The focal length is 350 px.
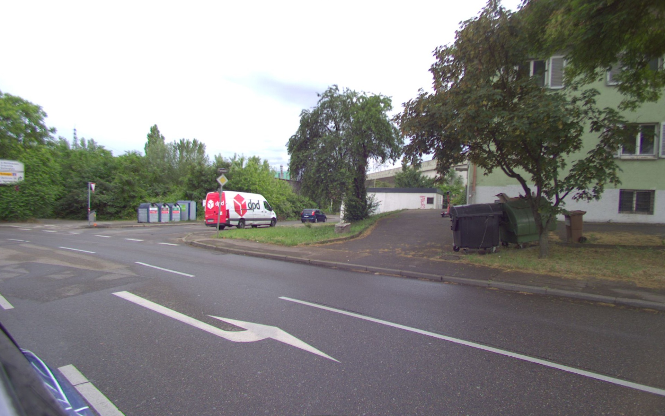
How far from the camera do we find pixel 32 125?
31.0m

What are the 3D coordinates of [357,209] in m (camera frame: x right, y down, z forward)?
(1.63, 0.15, 18.73)

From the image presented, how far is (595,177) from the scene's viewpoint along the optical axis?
8636 mm

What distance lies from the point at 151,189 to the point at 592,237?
1514 inches

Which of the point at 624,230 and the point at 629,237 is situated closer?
the point at 629,237

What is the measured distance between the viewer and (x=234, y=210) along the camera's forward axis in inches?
916

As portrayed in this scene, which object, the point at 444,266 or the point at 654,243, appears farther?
the point at 654,243

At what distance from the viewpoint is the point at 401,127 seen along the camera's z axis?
8777mm

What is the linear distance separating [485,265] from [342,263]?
3687 millimetres

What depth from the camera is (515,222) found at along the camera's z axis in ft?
32.0

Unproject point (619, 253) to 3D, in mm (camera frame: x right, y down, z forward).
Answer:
(7430, 1147, 8790)

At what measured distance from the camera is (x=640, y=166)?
13679 millimetres

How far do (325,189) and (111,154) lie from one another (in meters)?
39.9

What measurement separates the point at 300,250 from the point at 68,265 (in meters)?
6.70

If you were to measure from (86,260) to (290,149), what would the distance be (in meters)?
10.8

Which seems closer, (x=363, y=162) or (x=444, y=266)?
(x=444, y=266)

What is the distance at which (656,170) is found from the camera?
13508mm

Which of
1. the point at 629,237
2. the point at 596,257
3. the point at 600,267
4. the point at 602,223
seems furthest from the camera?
the point at 602,223

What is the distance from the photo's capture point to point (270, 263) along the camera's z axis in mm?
10376

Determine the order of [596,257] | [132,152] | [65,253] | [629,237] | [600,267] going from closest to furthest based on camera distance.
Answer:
[600,267], [596,257], [629,237], [65,253], [132,152]

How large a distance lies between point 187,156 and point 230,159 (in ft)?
17.8

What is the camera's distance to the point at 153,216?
2945cm

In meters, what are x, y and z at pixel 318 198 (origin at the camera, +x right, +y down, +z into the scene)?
(-0.46, -0.40, 17.11)
